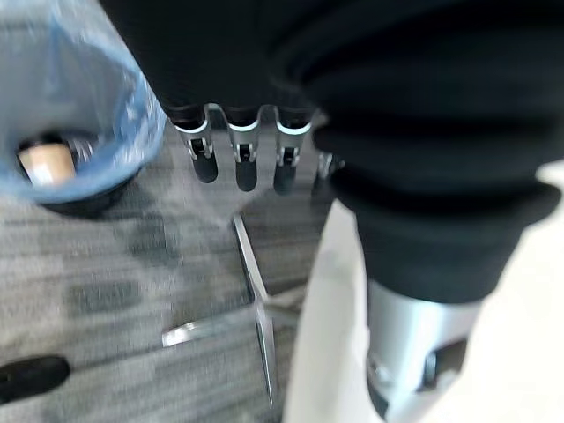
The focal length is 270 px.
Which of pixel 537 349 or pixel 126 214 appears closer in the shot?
pixel 537 349

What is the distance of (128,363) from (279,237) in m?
0.410

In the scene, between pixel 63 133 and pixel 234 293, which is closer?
pixel 63 133

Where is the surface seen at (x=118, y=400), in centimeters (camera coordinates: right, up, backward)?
(-31.3, -32.1, -51.3)

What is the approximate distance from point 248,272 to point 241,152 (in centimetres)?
48.7

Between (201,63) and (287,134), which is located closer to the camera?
(201,63)

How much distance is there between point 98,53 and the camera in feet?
1.075

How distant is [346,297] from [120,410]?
59.4 centimetres

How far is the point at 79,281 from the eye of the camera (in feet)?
1.650

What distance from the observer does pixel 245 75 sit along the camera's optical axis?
0.259 ft

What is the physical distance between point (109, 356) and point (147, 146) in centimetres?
41.8

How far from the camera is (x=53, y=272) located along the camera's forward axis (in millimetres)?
485

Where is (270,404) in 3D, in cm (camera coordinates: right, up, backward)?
(-3.9, -41.8, -65.6)

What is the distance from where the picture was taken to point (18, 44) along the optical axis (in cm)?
30.4

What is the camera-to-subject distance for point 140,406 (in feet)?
1.734

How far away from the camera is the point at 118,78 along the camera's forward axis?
35.1 cm

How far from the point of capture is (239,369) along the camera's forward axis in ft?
2.050

